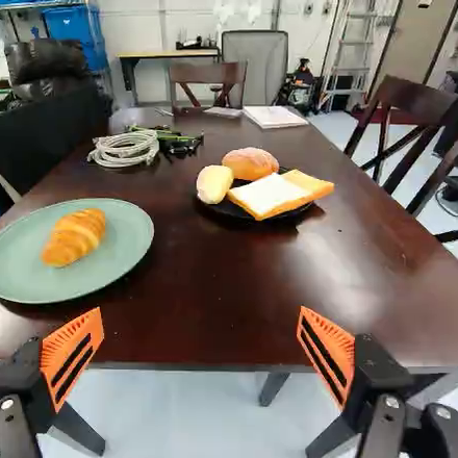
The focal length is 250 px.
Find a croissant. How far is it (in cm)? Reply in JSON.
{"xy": [76, 234], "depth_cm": 37.3}
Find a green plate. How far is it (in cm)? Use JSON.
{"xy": [14, 273], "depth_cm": 35.2}
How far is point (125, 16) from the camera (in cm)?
305.8
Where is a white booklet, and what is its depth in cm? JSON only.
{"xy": [268, 117], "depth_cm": 95.9}
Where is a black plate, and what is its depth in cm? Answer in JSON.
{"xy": [226, 208], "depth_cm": 47.6}
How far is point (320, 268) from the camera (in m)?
0.370
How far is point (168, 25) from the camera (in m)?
3.180
